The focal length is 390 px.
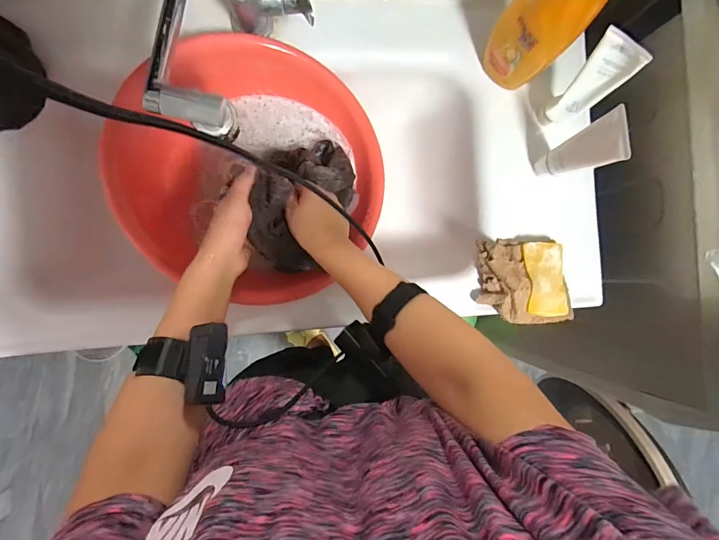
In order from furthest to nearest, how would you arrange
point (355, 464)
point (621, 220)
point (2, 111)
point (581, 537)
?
1. point (621, 220)
2. point (2, 111)
3. point (355, 464)
4. point (581, 537)

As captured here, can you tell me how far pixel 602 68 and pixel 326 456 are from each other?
0.547 meters

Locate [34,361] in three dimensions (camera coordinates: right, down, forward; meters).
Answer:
(-0.857, 0.243, 1.034)

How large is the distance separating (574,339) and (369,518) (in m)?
0.765

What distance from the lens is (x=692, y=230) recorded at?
0.514 m

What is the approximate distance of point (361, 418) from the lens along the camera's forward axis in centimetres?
38.4

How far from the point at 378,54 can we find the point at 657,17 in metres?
0.392

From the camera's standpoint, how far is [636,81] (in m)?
0.589

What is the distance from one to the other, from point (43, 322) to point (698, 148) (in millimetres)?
890

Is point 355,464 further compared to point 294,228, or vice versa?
point 294,228

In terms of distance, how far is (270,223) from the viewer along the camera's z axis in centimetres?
45.7

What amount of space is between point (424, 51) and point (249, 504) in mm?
605

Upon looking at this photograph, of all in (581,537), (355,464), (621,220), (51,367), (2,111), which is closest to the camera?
(581,537)

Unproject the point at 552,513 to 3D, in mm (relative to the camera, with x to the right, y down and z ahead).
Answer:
(106, 134, 215)

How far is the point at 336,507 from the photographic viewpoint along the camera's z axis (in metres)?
0.272

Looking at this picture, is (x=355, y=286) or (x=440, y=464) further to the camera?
(x=355, y=286)

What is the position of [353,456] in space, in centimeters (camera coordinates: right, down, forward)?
(-0.5, 16.0, 33.4)

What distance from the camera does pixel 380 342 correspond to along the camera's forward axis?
41.0cm

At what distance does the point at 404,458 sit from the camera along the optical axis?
0.285 m

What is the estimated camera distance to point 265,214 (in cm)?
45.1

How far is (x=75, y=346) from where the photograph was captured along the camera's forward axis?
53.7 centimetres

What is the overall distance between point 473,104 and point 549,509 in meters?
0.532
